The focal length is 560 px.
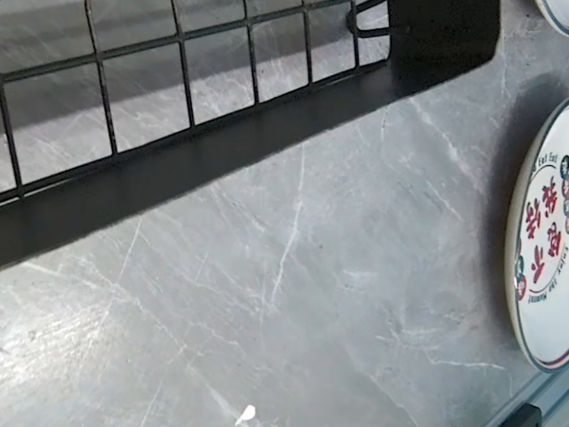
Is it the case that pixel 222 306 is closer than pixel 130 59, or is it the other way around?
pixel 130 59

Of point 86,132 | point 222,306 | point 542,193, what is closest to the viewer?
point 86,132

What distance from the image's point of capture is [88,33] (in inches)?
7.43

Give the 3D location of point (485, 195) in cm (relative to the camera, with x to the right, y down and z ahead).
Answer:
(13.4, -1.5, 45.5)

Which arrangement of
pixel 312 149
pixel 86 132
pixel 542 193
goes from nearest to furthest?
pixel 86 132 < pixel 312 149 < pixel 542 193

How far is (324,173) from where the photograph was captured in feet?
1.021

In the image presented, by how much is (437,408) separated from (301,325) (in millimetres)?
169

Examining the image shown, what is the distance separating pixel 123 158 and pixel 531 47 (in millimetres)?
377

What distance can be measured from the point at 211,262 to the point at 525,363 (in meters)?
0.374

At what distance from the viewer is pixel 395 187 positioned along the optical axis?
36.6 cm

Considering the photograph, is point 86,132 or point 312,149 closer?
point 86,132

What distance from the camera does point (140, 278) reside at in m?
0.228

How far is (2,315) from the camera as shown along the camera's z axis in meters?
0.184

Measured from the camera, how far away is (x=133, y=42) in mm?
204

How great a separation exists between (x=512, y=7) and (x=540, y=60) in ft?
0.204

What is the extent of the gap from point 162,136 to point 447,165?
237 mm

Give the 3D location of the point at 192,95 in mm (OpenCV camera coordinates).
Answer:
(-39, -47, 232)

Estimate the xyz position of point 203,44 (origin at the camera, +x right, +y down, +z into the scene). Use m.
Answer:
(-0.035, -0.067, 0.231)

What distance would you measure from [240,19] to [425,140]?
0.176m

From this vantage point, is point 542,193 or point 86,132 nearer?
point 86,132

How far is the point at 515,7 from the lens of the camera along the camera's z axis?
0.454 metres

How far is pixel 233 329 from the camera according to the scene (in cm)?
27.6

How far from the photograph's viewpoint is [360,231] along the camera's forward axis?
0.344 meters
